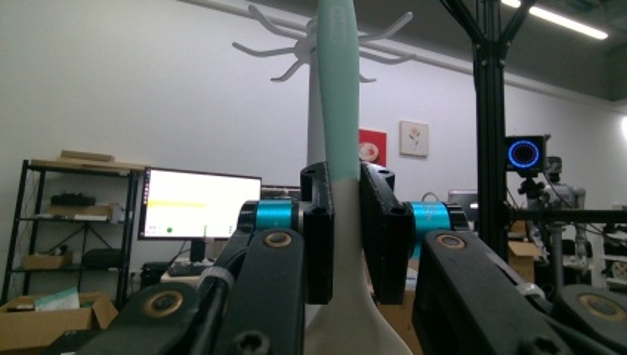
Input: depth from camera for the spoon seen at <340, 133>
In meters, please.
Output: 0.105
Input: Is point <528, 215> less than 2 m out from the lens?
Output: yes
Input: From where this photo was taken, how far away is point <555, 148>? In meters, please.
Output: 4.278
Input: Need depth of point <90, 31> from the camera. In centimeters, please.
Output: 267.6
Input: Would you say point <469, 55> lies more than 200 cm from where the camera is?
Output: yes
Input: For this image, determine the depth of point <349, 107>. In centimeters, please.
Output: 10.7
